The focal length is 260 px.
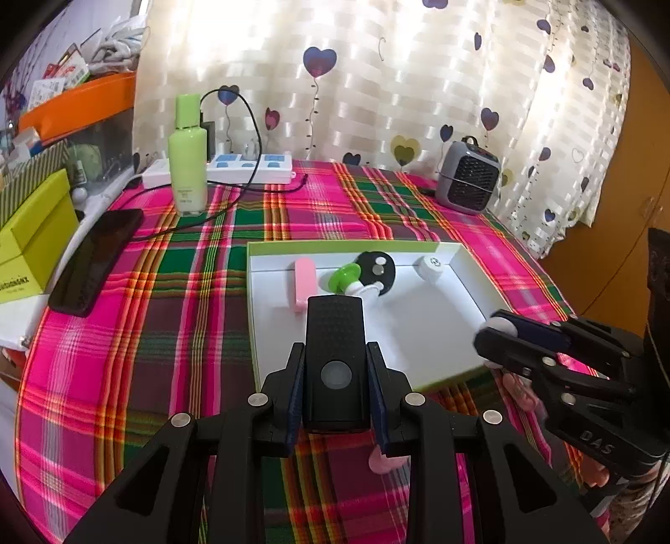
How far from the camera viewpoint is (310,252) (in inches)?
9.14

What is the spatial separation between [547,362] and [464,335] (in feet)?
0.451

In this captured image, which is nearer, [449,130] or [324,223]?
[324,223]

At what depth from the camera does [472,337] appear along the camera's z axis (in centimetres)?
22.9

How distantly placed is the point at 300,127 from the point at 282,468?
53.1cm

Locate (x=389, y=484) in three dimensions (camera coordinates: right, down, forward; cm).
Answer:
(3.5, 13.0, 12.9)

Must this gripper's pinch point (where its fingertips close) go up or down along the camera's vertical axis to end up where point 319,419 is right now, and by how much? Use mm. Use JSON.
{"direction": "down", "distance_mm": 19}

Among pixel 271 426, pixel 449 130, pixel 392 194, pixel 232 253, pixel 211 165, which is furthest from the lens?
pixel 449 130

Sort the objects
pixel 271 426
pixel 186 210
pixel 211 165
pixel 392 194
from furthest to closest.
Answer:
pixel 392 194 > pixel 211 165 > pixel 186 210 > pixel 271 426

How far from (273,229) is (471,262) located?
23.1 centimetres

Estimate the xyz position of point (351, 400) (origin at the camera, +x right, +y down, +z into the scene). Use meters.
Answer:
(0.006, 0.047, 0.097)

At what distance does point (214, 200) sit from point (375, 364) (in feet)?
1.047

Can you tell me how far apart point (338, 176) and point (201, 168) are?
0.251 m

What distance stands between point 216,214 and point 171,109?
32.0 centimetres

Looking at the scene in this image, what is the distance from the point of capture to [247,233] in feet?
0.893

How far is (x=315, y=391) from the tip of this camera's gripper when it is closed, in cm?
3.3

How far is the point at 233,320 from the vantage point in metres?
0.195

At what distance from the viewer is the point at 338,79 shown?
1.220ft

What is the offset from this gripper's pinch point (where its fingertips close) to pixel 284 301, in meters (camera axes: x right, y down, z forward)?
(-0.043, -0.021, 0.087)

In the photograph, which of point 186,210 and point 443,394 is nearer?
point 443,394

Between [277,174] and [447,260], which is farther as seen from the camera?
[277,174]

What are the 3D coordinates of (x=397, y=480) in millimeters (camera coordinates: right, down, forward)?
(41, 129, 131)

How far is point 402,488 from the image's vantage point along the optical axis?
12.7 cm

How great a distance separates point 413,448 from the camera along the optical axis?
0.065 meters

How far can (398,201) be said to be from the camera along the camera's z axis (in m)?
0.409

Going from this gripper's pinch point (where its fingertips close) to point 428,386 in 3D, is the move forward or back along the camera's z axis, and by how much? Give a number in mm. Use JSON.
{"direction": "forward", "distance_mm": 19}

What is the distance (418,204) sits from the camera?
0.420 m
